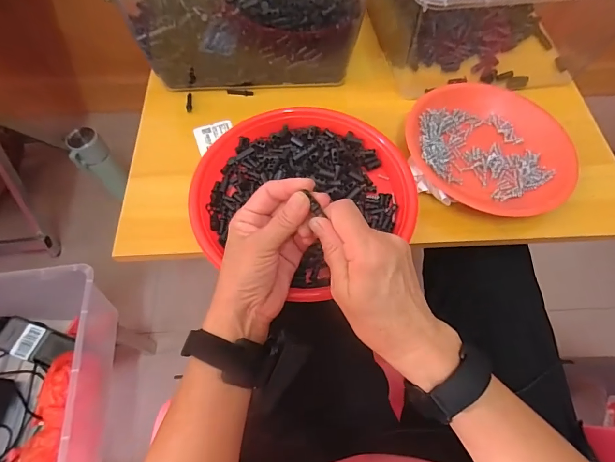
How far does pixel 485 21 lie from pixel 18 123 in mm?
1270

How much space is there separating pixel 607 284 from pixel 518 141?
2.125ft

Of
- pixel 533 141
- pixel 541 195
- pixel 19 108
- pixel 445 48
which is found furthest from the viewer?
pixel 19 108

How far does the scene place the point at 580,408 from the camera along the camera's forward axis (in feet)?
2.058

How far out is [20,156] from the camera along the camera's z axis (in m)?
1.080

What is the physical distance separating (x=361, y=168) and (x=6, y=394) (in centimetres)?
64.3

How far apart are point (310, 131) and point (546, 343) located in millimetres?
373

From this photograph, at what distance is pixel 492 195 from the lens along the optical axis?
0.426 metres

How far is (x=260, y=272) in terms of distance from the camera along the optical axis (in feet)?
0.941

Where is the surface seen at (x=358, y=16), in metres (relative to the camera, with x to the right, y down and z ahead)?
(0.060, -0.248, 0.430)

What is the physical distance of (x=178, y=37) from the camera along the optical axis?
43.8 cm

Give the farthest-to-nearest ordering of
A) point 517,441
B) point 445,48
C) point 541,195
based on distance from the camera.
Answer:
point 445,48 → point 541,195 → point 517,441

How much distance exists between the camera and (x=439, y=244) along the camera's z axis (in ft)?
1.430

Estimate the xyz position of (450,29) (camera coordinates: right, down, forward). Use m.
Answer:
(0.208, -0.293, 0.538)

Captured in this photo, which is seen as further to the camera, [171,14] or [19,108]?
[19,108]

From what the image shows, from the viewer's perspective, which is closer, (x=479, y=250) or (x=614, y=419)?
(x=479, y=250)

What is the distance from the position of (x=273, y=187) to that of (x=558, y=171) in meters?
0.344

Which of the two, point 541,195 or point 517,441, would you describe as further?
point 541,195

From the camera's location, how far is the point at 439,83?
1.702 feet

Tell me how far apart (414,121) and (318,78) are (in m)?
0.145

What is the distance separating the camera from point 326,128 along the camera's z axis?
1.516ft

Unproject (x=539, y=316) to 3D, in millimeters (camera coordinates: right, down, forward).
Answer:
(277, 102, 442)

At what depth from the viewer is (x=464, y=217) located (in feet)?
1.382
